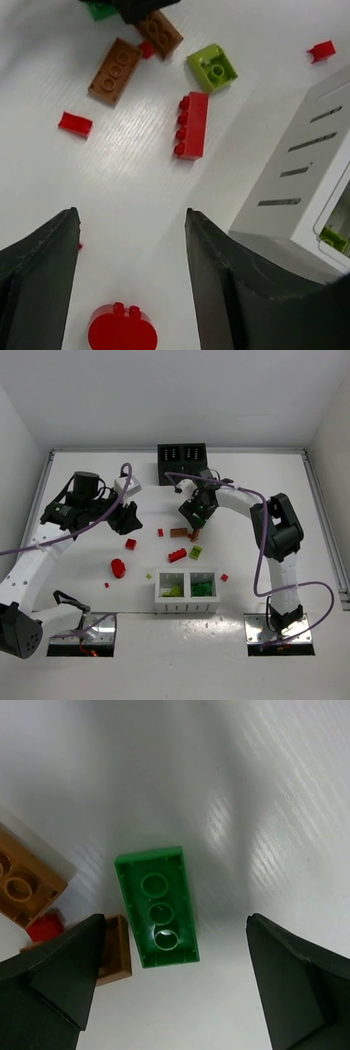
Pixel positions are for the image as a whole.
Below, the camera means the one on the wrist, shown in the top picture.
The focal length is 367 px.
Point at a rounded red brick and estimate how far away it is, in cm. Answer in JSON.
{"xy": [122, 333], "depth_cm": 32.7}
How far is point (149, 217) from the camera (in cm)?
37.1
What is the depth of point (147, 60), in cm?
38.8
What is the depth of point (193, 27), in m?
0.398
